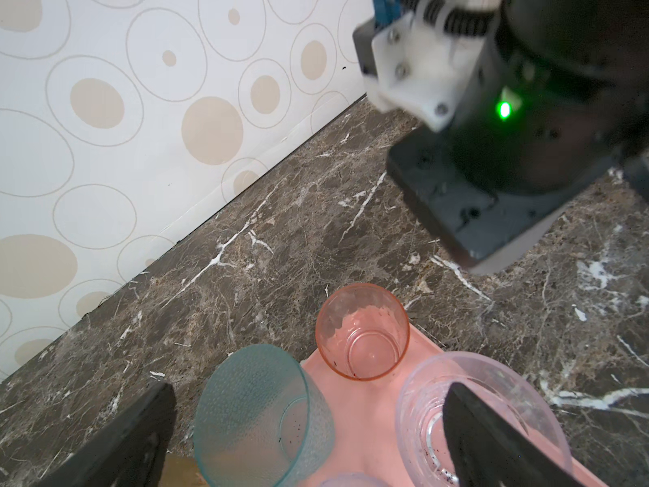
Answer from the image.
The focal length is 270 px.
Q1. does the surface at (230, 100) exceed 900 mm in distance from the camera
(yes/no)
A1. No.

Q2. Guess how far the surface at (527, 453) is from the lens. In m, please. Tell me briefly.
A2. From the viewpoint of this photo, the surface at (527, 453) is 0.067 m away.

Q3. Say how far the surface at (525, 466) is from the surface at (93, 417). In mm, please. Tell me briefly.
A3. The straight-line distance between the surface at (525, 466) and the surface at (93, 417) is 451 mm.

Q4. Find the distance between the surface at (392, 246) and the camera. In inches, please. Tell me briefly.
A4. From the viewpoint of this photo, the surface at (392, 246) is 13.7 in away.

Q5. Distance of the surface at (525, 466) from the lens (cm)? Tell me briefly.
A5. In camera coordinates, the surface at (525, 466) has a depth of 6.4 cm.

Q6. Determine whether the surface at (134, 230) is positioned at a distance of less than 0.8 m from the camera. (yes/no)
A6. Yes.

